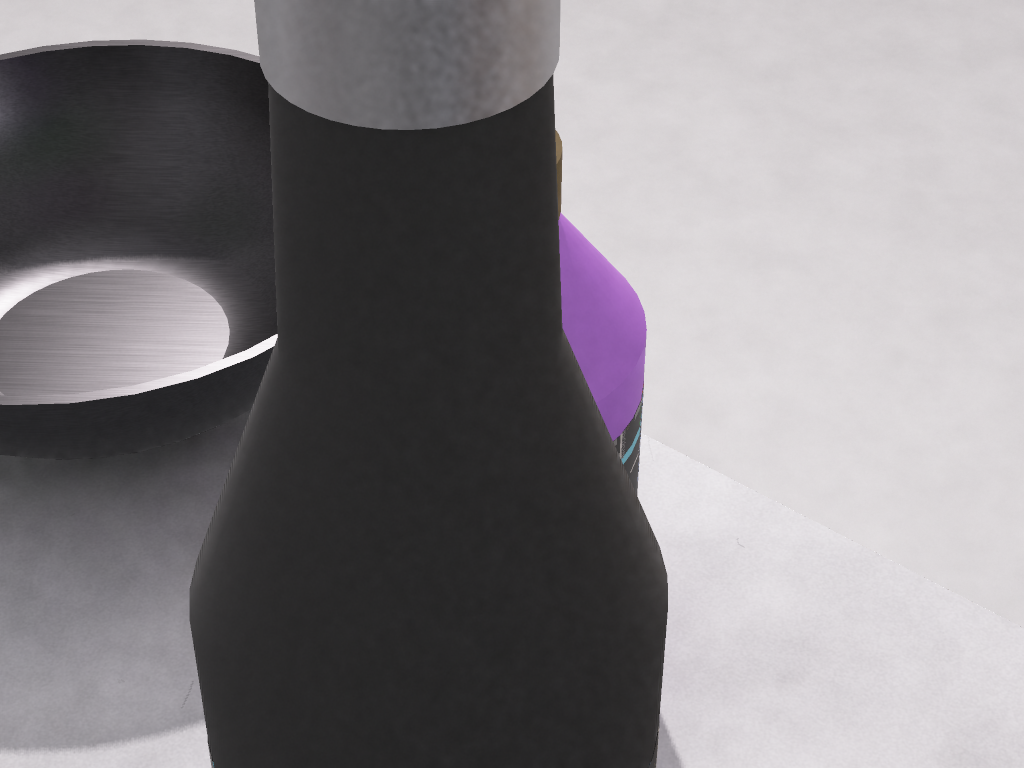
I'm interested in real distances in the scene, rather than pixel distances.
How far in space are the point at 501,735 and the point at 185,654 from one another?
211 mm

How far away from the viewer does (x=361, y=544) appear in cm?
20.7

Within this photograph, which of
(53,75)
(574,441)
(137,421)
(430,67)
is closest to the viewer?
(430,67)

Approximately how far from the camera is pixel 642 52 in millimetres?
1823

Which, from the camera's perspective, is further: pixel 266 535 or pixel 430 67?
pixel 266 535

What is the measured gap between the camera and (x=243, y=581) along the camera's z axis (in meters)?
0.219

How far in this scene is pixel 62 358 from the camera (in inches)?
19.12

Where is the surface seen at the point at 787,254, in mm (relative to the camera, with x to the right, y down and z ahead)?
(227, -107, 1571)

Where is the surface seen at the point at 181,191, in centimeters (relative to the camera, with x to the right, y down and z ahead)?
(-9.1, -5.3, 52.5)

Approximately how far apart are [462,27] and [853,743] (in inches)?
10.15

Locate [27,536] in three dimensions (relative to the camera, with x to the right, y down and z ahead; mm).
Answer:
(-112, 35, 442)

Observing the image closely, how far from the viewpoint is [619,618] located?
22.3 centimetres

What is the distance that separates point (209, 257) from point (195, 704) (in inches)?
6.07

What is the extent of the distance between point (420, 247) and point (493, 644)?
49 millimetres

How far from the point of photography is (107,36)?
1.844 metres

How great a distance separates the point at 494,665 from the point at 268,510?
0.101 feet

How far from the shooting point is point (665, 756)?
1.288 feet

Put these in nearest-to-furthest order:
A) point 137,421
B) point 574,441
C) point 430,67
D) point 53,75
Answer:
1. point 430,67
2. point 574,441
3. point 137,421
4. point 53,75

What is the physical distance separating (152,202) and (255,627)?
324 mm

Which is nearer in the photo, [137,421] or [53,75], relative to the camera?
[137,421]

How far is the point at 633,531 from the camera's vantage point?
0.227 metres

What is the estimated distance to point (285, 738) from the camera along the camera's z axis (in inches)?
8.64

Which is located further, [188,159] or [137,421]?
[188,159]
